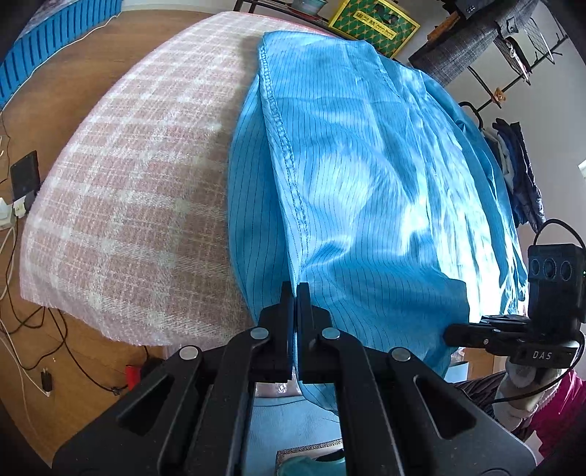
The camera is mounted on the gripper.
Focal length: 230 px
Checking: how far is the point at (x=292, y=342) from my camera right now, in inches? 3.0
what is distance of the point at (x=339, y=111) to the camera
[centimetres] 23.5
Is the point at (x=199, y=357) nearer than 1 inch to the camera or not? No
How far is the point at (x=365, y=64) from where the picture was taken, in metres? 0.333
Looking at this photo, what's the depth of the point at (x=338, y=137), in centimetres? 20.3
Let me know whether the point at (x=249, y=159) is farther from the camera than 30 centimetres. No
